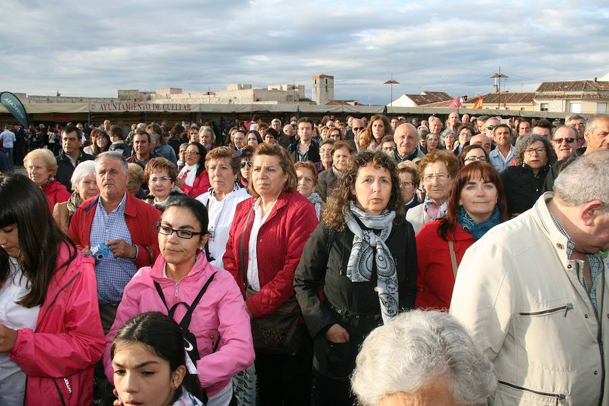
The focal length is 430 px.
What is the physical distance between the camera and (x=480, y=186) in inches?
118

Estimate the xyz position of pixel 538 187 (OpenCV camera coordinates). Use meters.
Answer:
(2.45, -0.16, 4.49)

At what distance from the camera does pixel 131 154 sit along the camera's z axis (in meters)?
7.74

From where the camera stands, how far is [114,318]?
3.17 metres

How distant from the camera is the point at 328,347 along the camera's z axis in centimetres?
275

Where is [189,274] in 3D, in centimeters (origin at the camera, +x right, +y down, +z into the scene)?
(-65, 40, 240)

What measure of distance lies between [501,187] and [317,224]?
4.51ft

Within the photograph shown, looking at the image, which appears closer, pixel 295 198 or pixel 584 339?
pixel 584 339

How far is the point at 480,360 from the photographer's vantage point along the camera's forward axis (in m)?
1.34

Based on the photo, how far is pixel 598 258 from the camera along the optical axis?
1.98 metres

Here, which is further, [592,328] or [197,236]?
[197,236]

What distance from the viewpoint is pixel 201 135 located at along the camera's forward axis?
8.11 metres

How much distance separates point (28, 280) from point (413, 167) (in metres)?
3.23

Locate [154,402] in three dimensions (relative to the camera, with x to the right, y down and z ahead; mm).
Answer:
(-640, 853, 1828)

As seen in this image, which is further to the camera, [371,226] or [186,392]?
[371,226]

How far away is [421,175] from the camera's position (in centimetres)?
405

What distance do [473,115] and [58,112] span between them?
19616mm

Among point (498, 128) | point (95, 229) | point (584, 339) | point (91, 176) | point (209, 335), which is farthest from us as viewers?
point (498, 128)

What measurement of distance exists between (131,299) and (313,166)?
2930mm

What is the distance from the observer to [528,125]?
27.1 feet

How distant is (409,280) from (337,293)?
1.61 ft

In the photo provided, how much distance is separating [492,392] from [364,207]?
5.36 ft

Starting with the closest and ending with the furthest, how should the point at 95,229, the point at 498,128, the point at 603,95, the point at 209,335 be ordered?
the point at 209,335 < the point at 95,229 < the point at 498,128 < the point at 603,95
